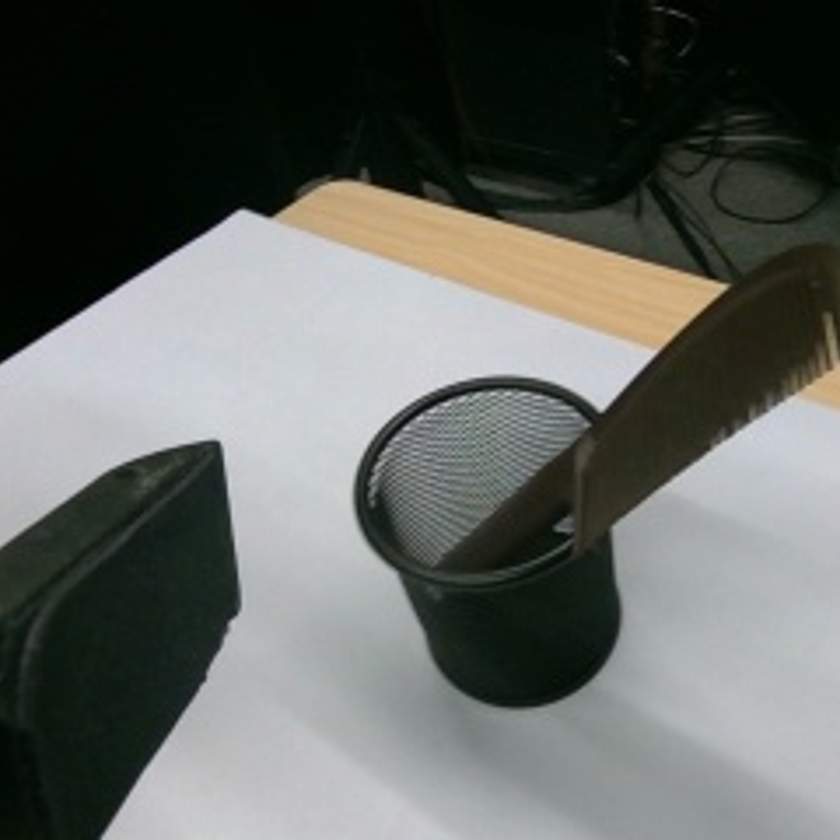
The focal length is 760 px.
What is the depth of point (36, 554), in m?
0.062
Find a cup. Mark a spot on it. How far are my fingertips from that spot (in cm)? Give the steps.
Where the fingertips would meet: pixel (594, 463), depth ≈ 11.2 cm
Cup: pixel (523, 621), depth ≈ 24.9 cm
Ahead = object depth − fingertip depth = 24.9 − 11.2 = 13.7 cm
Right of the fingertips ≈ -1.2 cm
Down from the fingertips ≈ 6.0 cm
Total distance = √(ahead² + right² + down²) = √(13.7² + (-1.2)² + 6.0²) = 15.0 cm
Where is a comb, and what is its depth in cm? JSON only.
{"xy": [768, 337], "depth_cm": 17.9}
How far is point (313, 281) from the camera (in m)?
0.517
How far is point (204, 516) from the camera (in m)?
0.079
